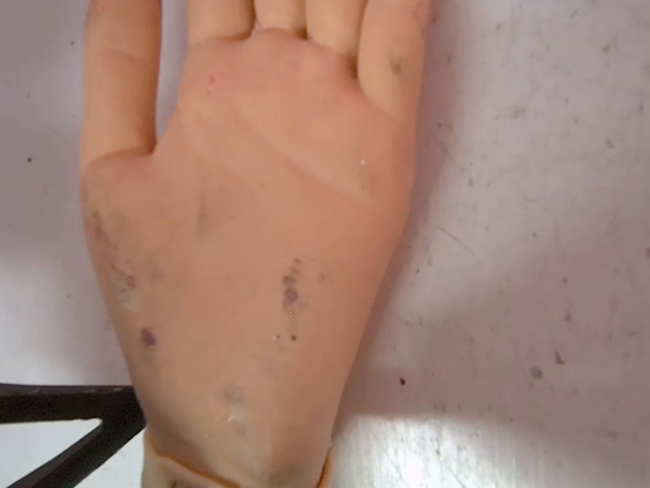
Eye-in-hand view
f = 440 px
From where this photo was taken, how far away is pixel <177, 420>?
111 millimeters or so.

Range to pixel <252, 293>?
Maybe 105 millimeters.

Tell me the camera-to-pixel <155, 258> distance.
About 113 millimeters.

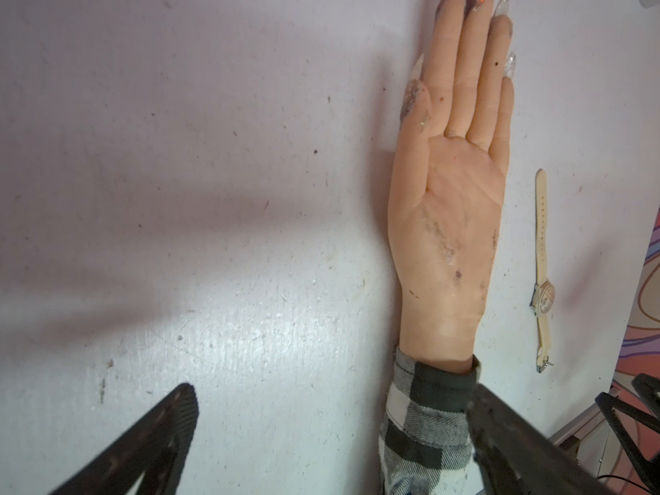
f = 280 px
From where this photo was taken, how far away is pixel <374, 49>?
142 millimeters or so.

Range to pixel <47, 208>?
Maybe 92 millimeters.

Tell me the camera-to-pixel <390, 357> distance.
About 195 millimeters.

